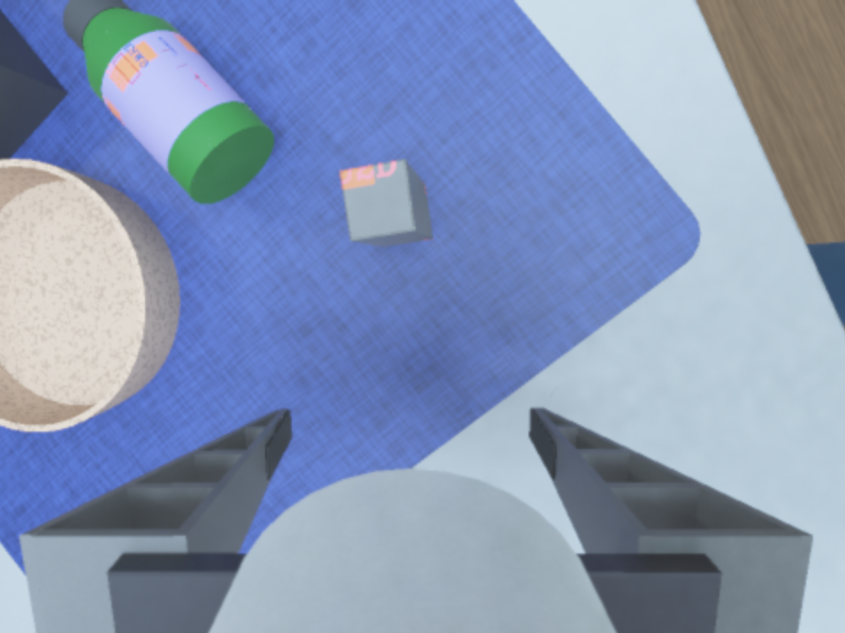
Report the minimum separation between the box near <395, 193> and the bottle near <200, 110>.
5.2 cm

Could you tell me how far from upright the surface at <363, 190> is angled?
90°

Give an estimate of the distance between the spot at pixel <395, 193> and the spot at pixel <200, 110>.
9.5 cm

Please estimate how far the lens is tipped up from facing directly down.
9°

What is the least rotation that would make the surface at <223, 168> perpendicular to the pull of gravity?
90°

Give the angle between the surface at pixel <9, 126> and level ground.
90°

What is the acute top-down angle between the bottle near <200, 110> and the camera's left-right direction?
47°

